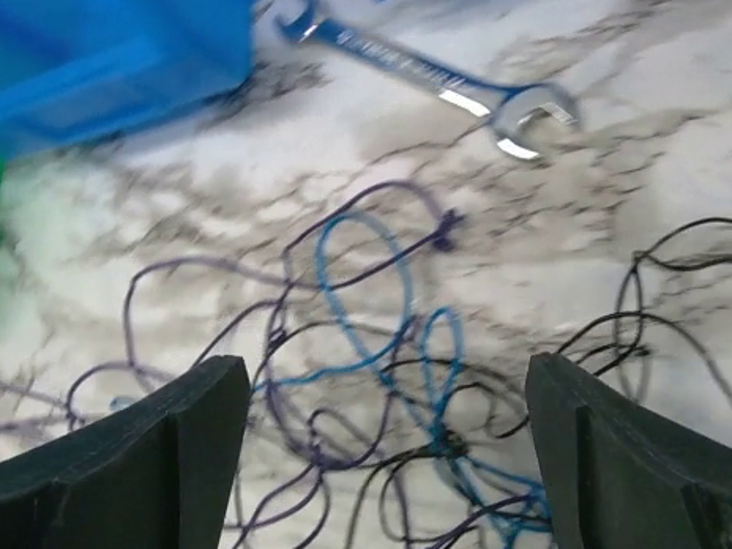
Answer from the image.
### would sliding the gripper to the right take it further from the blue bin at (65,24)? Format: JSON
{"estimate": true}

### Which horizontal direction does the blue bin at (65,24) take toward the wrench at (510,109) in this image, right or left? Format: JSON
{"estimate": "right"}

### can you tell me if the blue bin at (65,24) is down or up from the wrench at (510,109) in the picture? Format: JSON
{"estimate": "up"}

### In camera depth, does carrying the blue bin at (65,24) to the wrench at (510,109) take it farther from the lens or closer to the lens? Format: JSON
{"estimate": "closer"}

